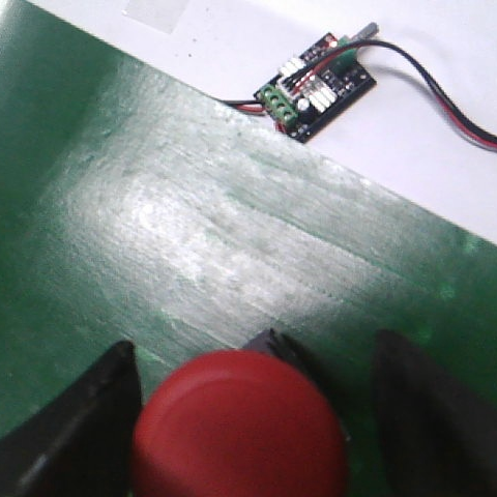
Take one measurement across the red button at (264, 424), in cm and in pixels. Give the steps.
Real size ≈ 3.3 cm
Edges: (137, 424), (338, 424)
Apparent size = 338 - 137 = 201 px
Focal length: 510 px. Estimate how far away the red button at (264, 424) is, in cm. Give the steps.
Depth = focal length * real size / apparent size = 510 * 3.3 / 201 = 8.4 cm
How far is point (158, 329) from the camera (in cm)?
16.8
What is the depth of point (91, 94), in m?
0.19
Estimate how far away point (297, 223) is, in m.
0.17
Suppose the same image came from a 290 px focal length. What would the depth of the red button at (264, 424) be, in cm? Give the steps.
Depth = focal length * real size / apparent size = 290 * 3.3 / 201 = 4.8 cm
